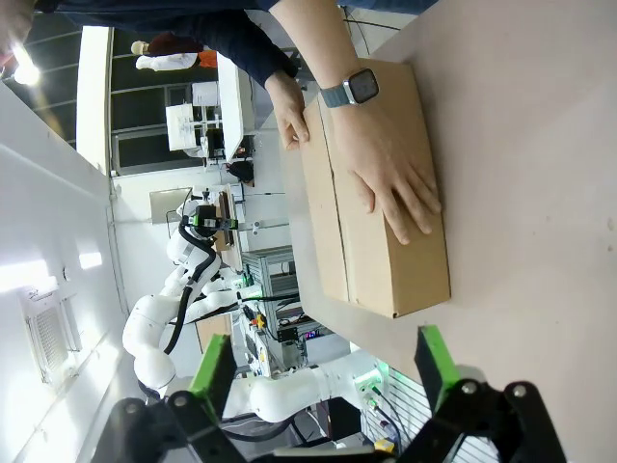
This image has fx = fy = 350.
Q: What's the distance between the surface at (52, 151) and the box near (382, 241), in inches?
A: 133.4 in
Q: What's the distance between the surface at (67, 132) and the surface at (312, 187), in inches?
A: 188.2 in
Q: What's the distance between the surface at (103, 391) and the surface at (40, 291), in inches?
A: 56.2 in
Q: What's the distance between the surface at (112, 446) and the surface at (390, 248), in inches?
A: 15.4 in
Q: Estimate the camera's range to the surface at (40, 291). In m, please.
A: 2.159 m
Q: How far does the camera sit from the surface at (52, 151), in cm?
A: 257.2 cm
